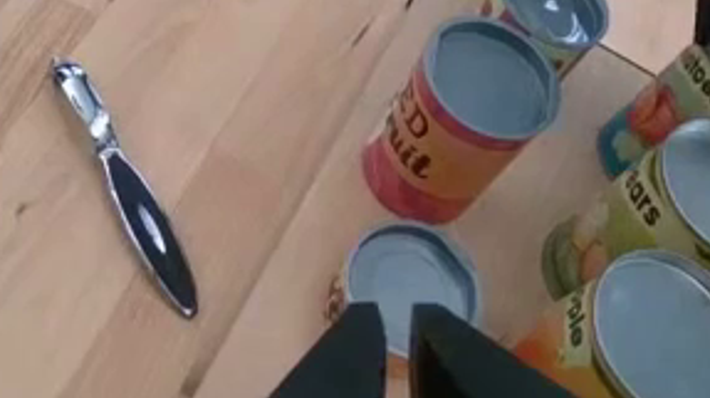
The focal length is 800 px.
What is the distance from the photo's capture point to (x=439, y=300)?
1.167ft

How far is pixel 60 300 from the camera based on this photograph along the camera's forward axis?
1.227 ft

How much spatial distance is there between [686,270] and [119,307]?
0.25 meters

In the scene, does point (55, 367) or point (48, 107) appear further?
point (48, 107)

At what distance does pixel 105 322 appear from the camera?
376 mm

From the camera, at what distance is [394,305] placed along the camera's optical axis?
347 millimetres

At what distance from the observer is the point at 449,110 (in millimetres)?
334

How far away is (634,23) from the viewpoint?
60.2cm

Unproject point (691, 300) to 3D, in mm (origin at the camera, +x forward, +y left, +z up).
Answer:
(307, -126, -38)

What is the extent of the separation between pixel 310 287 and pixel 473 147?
0.320 ft

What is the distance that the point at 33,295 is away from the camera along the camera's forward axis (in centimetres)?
37.1

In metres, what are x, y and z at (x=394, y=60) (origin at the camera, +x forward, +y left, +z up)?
(0.458, -0.022, 0.078)

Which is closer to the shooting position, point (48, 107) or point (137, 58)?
point (48, 107)

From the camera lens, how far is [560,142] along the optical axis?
0.46 metres

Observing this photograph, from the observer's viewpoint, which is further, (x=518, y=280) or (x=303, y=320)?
(x=518, y=280)

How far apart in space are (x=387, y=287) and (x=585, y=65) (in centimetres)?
22.6

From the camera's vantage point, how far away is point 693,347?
0.972 ft

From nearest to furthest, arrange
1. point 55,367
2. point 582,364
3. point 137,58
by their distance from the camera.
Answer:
point 582,364, point 55,367, point 137,58

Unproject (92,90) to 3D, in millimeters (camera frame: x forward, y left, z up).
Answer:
(417, 138, 57)

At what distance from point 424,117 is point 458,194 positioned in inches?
1.97

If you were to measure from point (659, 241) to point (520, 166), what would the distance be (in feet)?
0.38

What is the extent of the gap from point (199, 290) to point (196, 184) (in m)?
0.06

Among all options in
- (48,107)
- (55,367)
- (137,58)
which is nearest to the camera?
(55,367)
